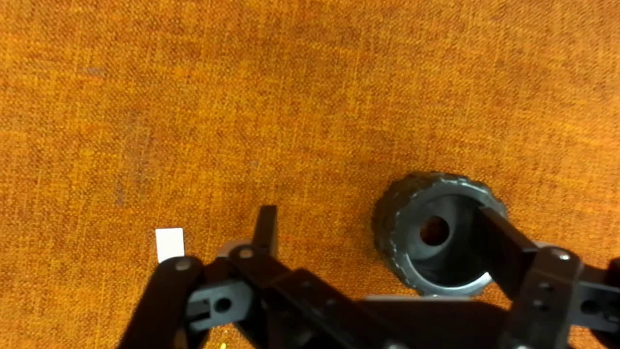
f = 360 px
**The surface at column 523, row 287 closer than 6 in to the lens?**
yes

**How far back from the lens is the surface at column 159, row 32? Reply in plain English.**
Along the camera's viewing axis, the surface at column 159, row 32 is 177 mm out.

